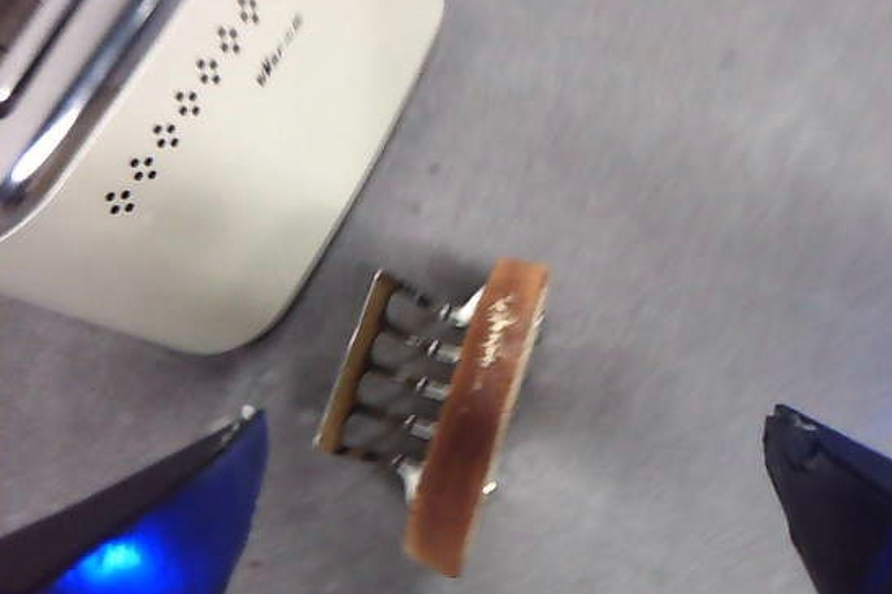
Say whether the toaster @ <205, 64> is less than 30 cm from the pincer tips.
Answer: yes
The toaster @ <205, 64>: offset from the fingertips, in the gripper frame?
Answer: 10.8 cm left, then 5.3 cm up, then 15.0 cm forward
